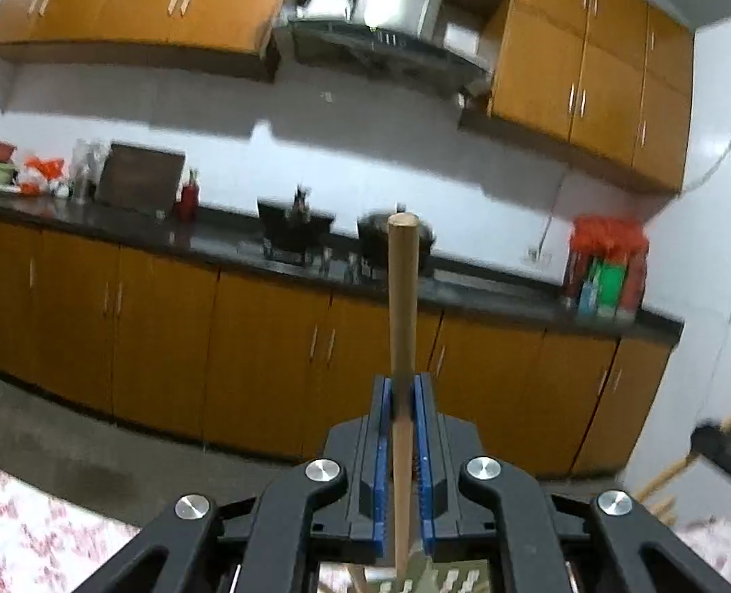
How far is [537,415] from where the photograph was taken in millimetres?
1571

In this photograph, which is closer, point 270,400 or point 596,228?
point 270,400

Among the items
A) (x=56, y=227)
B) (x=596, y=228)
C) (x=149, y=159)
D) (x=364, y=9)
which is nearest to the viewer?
(x=56, y=227)

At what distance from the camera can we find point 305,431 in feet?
4.874

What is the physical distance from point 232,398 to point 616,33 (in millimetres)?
2295

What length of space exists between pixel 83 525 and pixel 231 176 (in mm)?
1706

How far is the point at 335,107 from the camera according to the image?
179.9 centimetres

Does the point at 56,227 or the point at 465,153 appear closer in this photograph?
the point at 56,227

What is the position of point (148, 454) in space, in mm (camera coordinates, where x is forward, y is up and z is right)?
(1351, -586, -814)

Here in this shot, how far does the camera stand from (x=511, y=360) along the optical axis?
1502 millimetres

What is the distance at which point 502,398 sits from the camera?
153.5cm

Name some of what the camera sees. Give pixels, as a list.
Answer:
- upright wooden stick (403, 315)

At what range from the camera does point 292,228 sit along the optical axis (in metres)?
1.512

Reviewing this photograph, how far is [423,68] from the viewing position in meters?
1.519

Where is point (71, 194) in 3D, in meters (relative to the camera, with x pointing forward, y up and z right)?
(1.658, 0.473, -1.450)

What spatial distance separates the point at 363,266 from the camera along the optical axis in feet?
5.182

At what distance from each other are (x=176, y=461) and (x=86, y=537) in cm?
117.8

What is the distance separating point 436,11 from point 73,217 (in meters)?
1.669
